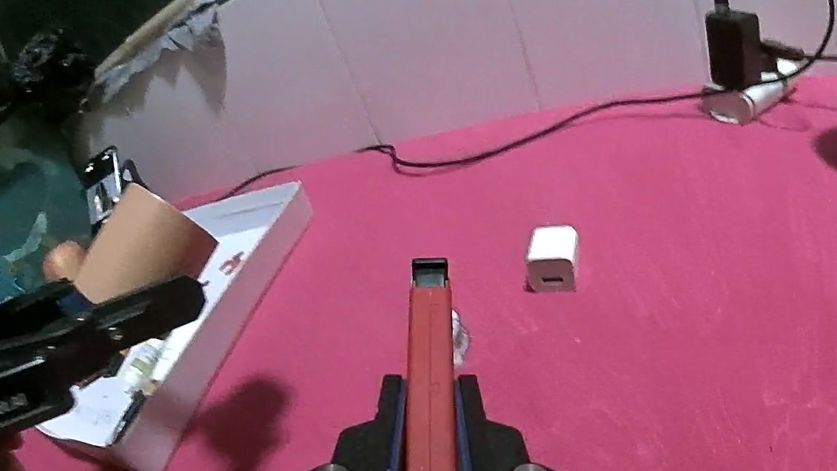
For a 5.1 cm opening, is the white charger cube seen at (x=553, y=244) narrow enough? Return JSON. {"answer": true}
